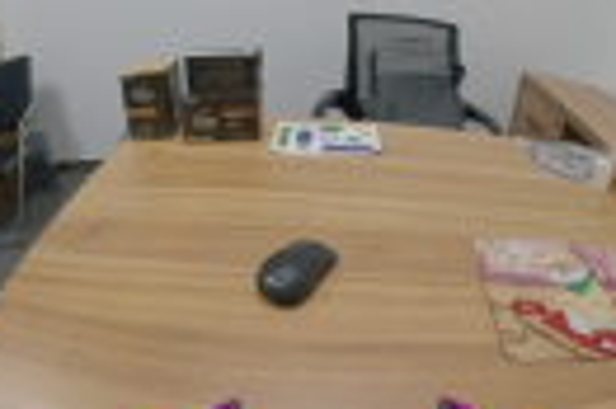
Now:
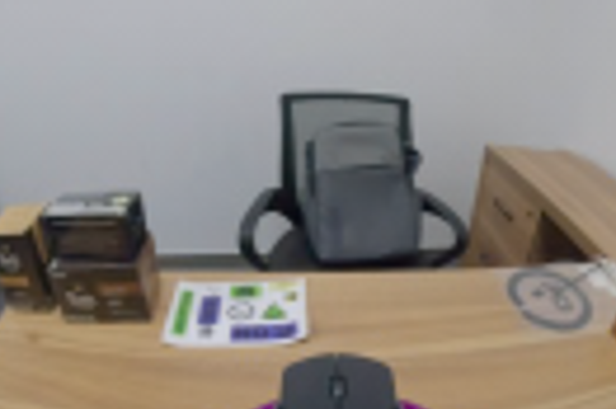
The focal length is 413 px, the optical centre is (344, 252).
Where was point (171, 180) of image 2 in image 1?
hidden
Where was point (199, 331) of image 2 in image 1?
[298, 146]
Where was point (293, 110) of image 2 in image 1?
[359, 27]
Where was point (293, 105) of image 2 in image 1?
[359, 23]
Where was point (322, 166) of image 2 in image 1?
[382, 71]
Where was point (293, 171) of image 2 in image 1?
[357, 76]
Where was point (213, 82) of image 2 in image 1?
[285, 4]
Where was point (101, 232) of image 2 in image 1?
[231, 71]
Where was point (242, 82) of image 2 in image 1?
[310, 5]
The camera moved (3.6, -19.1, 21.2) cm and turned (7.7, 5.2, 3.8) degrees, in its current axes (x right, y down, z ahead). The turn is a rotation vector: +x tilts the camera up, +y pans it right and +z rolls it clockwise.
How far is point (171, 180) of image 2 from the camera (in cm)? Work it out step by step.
Same point in image 1: hidden, so can't triangulate
Depth ~ 165.7 cm
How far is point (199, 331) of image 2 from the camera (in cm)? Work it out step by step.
Same point in image 1: (298, 146)
Lens distortion: too large to triangulate
Depth ~ 52.6 cm
